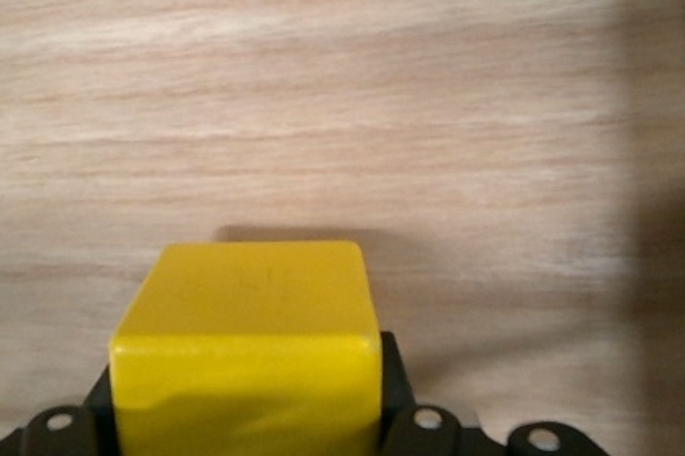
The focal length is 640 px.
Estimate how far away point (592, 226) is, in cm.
16.1
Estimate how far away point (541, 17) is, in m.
0.152
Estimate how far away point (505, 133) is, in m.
0.160
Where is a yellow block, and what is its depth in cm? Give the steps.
Location: (246, 358)
Edge pixels: (113, 390), (380, 390)
Span in pixels = 380 − 113 = 267 px
Actual span ≈ 4.6 cm
Distance = focal length × actual span ÷ span in pixels = 640 × 4.6 ÷ 267 = 11.0 cm
